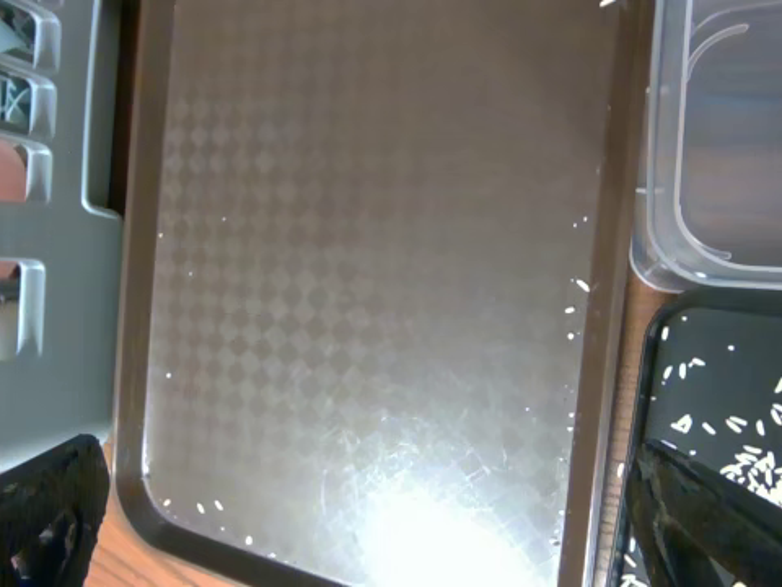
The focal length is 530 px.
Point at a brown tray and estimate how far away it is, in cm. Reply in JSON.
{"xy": [382, 180], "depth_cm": 29.2}
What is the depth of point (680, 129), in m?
0.232
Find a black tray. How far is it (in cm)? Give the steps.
Position in the image: (725, 326)
Edges: (756, 292), (756, 447)
Span in pixels = 447 - 292 = 155 px
Actual span ~ 6.6 cm
Distance from the camera = focal length * actual span / span in pixels = 530 * 6.6 / 155 = 22.6 cm
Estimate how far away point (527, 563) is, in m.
0.262
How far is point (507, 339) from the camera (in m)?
0.266
